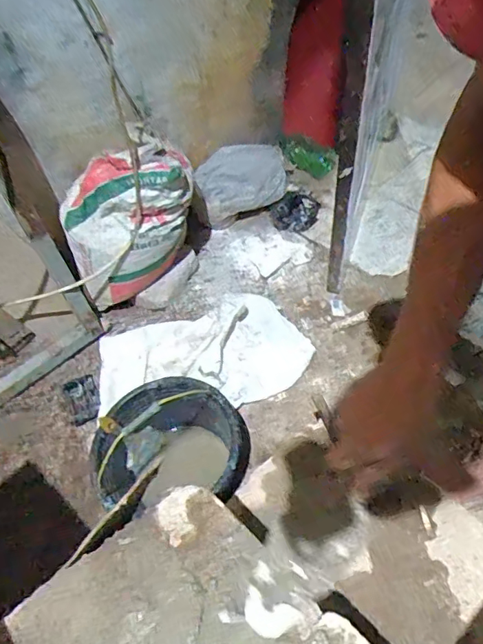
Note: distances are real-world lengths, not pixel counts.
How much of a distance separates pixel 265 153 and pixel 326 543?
1.23 metres

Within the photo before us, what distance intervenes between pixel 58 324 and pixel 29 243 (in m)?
0.27

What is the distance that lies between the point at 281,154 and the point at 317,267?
38.0 centimetres

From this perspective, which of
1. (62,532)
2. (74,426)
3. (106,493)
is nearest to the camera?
(106,493)

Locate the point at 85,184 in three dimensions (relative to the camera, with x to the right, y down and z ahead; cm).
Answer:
(-34.6, -30.4, 111.4)

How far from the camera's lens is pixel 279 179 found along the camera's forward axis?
1515 mm

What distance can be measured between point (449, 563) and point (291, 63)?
1436mm

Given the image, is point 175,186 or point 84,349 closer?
point 175,186

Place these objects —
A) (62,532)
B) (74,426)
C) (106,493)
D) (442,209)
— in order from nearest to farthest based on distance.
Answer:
(442,209)
(106,493)
(62,532)
(74,426)

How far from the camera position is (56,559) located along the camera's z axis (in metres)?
1.06

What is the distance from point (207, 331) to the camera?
1.31 metres

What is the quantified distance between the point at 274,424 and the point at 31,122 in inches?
34.92

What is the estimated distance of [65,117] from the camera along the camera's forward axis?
1.18 meters

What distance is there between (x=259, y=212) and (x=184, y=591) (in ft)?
3.87

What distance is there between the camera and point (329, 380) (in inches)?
48.45

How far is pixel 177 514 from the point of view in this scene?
56.8cm

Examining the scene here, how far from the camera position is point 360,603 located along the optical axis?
0.69 meters

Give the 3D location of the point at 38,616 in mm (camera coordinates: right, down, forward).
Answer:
(-205, 297, 507)

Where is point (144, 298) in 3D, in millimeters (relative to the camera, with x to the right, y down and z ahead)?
(-264, -64, 1365)

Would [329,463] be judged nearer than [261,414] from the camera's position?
Yes

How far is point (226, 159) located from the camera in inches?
56.40

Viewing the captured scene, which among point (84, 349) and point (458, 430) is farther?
point (84, 349)

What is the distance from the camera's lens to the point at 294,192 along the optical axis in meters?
1.54
